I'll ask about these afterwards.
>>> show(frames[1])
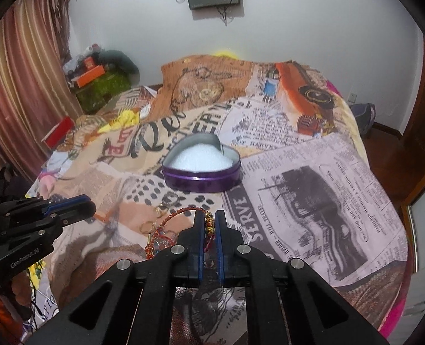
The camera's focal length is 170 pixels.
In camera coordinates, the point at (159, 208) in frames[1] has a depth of eight inches.
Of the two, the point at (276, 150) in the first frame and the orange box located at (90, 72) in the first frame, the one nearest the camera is the point at (276, 150) in the first frame.
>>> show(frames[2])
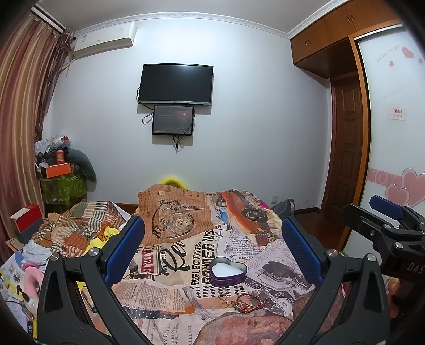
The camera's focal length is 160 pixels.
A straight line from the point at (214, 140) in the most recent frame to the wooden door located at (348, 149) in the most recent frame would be sixty-seven inches long.
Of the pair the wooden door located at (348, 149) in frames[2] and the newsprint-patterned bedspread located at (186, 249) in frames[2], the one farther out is the wooden door.
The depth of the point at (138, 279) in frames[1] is two inches.
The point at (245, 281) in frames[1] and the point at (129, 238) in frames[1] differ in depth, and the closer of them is the point at (245, 281) in frames[1].
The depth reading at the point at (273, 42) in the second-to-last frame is forty inches.
